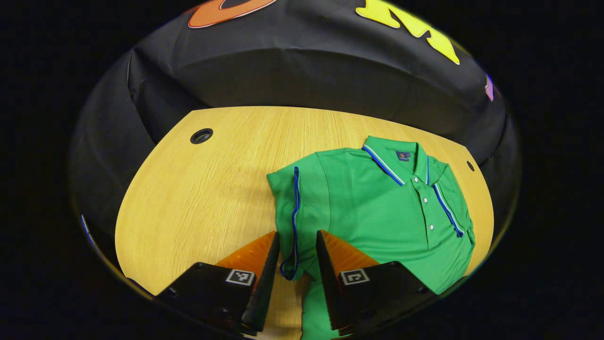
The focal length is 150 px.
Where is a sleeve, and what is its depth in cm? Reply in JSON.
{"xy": [298, 182], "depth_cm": 19.5}
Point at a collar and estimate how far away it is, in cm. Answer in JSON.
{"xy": [382, 148], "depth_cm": 24.4}
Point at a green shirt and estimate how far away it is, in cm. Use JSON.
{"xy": [380, 196], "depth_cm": 18.7}
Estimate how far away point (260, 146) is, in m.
0.24
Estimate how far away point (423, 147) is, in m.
0.28
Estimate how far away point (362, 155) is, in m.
0.24
